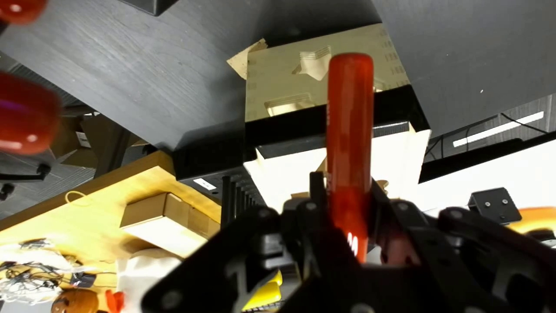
Camera-to-red-handled hex key @ (349, 130) range, in centimetres?

13.6

Camera-to-pixel (120, 232) range, in centimetres?

61.3

Camera-to-pixel (110, 42) range, in centimetres?

32.5

Camera-to-pixel (387, 85) range, in centimetres?

25.7

Camera-to-pixel (452, 35) range, in centimetres?

33.6

Camera-to-pixel (60, 65) range, in centimetres?

34.3

How far does the camera sit from pixel (113, 18), in centimetres?

30.5

How far off is pixel (185, 234) from whoever took this picture, in centimetres?

53.4

